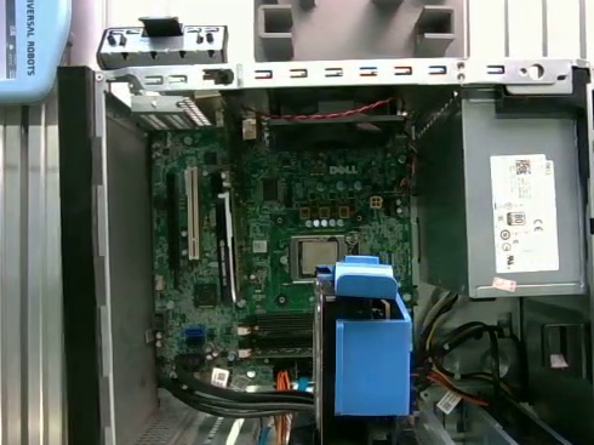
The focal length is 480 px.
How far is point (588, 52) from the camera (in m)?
0.481
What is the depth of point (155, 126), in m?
0.425
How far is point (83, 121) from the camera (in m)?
0.295
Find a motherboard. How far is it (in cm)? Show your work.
Pixel: (251, 212)
Edges: (155, 259), (412, 250)
Size in the image = √((412 - 155)² + (259 - 250)²) = 257 px
Physical size ≈ 24.1 cm
Depth = focal length × physical size / size in the image = 480 × 24.1 / 257 = 45.0 cm
